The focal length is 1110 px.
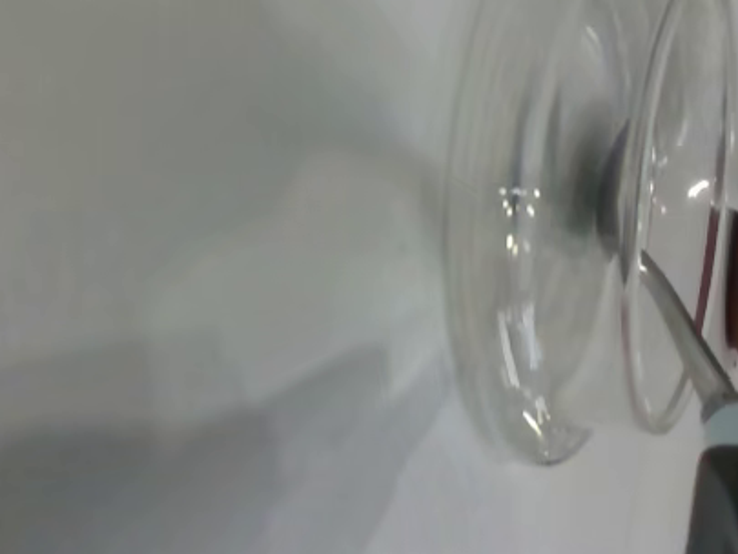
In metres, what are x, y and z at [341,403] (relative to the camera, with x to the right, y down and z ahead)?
(-0.003, 0.015, 0.131)

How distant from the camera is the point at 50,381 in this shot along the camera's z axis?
0.284ft

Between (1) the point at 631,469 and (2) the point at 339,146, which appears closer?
(2) the point at 339,146

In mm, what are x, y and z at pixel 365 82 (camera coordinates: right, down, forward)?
(0, -22, 127)

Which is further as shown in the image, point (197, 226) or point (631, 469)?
point (631, 469)

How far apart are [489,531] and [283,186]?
9.4 cm

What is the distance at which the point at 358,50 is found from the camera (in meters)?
0.124

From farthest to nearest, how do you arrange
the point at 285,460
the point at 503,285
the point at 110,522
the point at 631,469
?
the point at 631,469 → the point at 503,285 → the point at 285,460 → the point at 110,522

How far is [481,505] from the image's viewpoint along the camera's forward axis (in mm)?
181

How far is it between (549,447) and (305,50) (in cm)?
11.7

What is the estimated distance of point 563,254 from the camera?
19.8 centimetres

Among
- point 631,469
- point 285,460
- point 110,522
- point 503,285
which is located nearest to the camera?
point 110,522

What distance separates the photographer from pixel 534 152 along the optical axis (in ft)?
0.585

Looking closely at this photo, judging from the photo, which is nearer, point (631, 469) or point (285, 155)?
point (285, 155)

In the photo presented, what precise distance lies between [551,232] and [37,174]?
12.1 cm

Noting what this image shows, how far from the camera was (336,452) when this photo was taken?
13.2 cm

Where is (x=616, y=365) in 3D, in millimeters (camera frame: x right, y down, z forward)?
(54, 19, 242)

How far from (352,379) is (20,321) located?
0.056 metres

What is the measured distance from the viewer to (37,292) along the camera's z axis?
8.4 cm

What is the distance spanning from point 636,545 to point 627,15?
0.144 meters

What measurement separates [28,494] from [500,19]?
102mm

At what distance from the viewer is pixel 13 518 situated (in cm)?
8.5

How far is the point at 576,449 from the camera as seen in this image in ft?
0.741
